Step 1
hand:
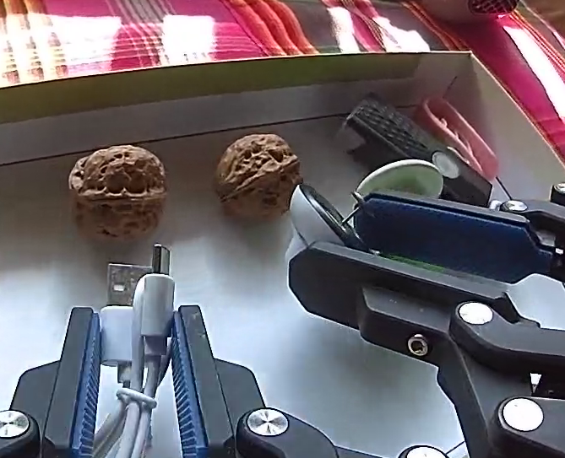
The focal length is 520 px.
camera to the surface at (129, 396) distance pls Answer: ~117 mm.
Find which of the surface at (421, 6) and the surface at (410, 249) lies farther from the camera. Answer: The surface at (421, 6).
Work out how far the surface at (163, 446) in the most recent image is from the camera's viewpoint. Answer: ~128 mm.
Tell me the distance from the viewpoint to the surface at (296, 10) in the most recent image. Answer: ~272 mm.
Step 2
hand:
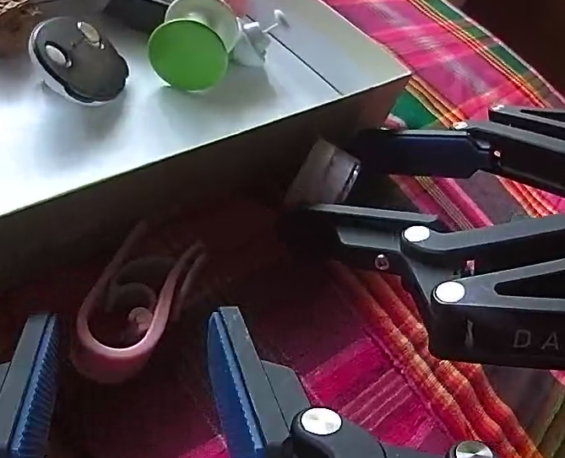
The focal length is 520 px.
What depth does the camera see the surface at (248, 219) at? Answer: ~183 mm.
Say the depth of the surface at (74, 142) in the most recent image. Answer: ~172 mm.
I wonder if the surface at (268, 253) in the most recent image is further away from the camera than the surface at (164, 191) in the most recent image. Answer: Yes.
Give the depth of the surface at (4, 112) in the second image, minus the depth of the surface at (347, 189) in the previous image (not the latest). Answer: -36 mm.
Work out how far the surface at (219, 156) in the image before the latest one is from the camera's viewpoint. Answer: ~191 mm.
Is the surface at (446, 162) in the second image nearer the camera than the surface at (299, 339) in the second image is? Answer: No.
